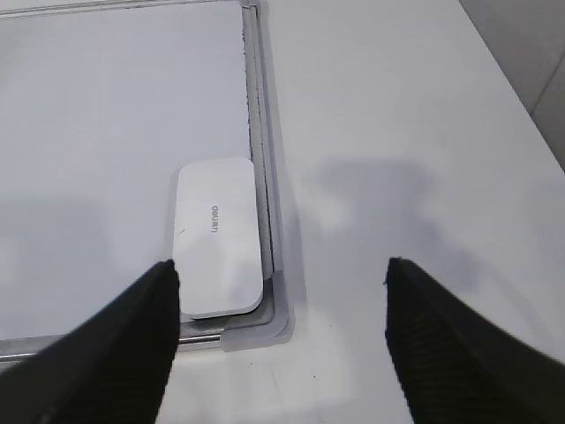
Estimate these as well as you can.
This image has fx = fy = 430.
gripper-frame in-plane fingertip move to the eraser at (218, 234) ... left by 4 centimeters; down by 8 centimeters
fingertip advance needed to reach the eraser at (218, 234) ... 17 centimeters
